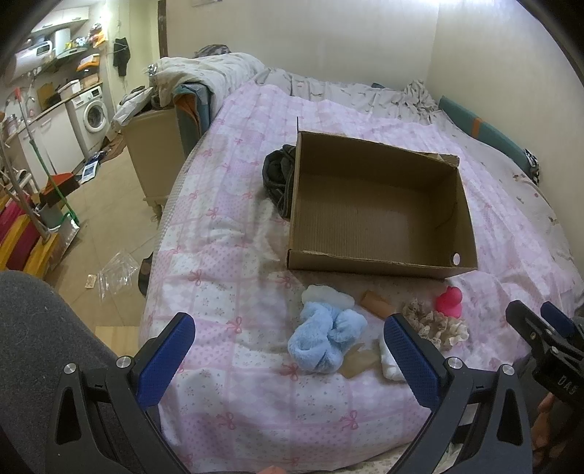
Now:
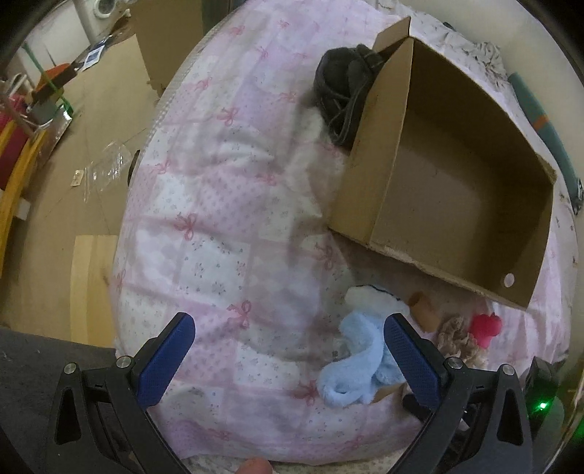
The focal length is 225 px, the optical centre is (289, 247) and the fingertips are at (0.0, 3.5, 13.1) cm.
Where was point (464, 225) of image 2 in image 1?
[396, 237]
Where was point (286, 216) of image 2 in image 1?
[255, 262]
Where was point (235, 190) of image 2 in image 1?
[222, 253]
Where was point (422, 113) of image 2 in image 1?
[329, 173]
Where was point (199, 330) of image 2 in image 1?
[206, 335]
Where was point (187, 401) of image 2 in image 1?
[198, 386]
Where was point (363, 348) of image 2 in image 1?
[311, 315]
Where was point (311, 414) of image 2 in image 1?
[297, 388]
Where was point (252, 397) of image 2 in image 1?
[247, 375]
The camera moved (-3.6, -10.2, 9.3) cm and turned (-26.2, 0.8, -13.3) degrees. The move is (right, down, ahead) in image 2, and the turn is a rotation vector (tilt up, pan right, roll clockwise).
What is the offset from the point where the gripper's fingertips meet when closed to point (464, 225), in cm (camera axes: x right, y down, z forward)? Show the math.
In image 1: (396, 237)
Lens distortion: too large to triangulate
Depth by eye: about 22.8 cm
Right of the camera: about 22.9 cm
Down from the camera: about -2.9 cm
Offset = (right, down, depth) - fingertips = (22.9, -2.9, 22.8) - (0.0, 3.5, 13.1) = (22.9, -6.4, 9.7) cm
Would the fingertips close on that exact spot? no
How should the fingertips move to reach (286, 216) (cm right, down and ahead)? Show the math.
In image 1: (255, 262)
Lens distortion: small
With the camera's turn undone = (255, 262) rotated by (26.2, -0.8, 13.3) degrees = (259, 145)
Parallax in y = 145 - 216 = -71 px
Pixels from centre = 145 - 247 = -102 px
Depth = (focal length * move down - pixels from centre * move ahead) / parallax = (225 * (-10.2) - (-102) * 9.3) / (-71) = (-2295 - (-948.6)) / (-71) = -1346.4 / (-71) = 19.0 cm
Right of the camera = (x - centre x) * depth / focal length = (286 - 289) * 19.0 / 225 = -0.3 cm
Down from the camera = (y - centre y) * depth / focal length = (216 - 247) * 19.0 / 225 = -2.6 cm
Offset = (right, down, depth) - fingertips = (-0.3, -2.6, 19.0) - (0.0, 3.5, 13.1) = (-0.3, -6.1, 5.9) cm
Would the fingertips close on that exact spot? no
